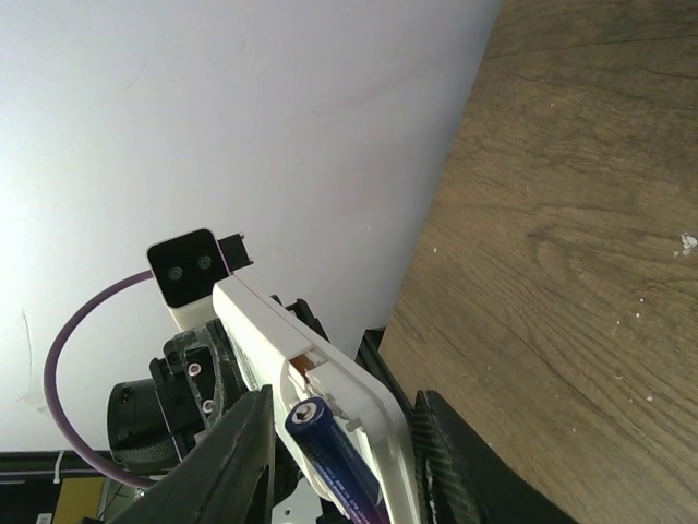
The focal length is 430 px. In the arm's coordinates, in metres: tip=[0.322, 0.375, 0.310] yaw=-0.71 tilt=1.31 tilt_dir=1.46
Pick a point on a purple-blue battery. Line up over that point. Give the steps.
Purple-blue battery: at (319, 436)
Going straight down, the gripper lands at: (353, 415)
Gap right in the picture ≈ 0.000 m
Gap up in the picture ≈ -0.005 m
Picture right, in the arm's axes = (cos(yaw), sin(yaw)) = (cos(-0.71), sin(-0.71)) = (0.758, -0.652)
Picture up, in the arm's axes = (-sin(yaw), cos(yaw)) = (0.652, 0.758)
Move = gap right × picture right + gap up × picture up = 0.000 × (0.758, -0.652) + (-0.005) × (0.652, 0.758) = (-0.003, -0.004) m
New position = tip + move = (0.322, 0.375) + (-0.003, -0.004) = (0.319, 0.371) m
Distance to move = √((-0.003)² + (-0.004)²) = 0.005 m
Lined up before the move (within 0.02 m)? 0.005 < 0.02, so yes
